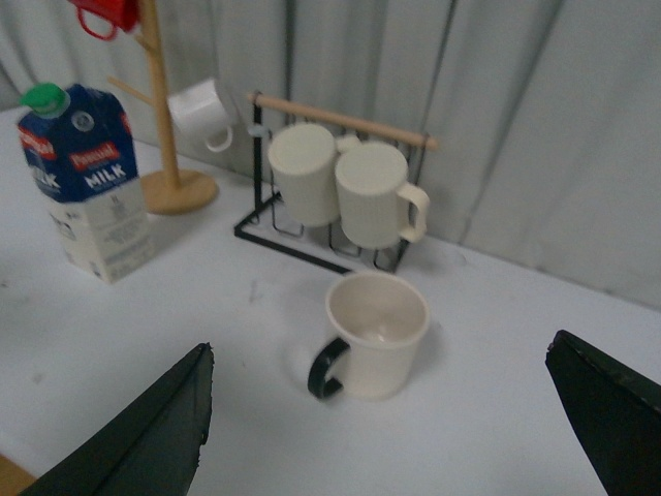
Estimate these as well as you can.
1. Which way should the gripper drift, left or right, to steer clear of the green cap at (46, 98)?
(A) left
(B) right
(B) right
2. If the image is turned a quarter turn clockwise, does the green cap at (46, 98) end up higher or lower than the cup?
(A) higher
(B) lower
(A) higher
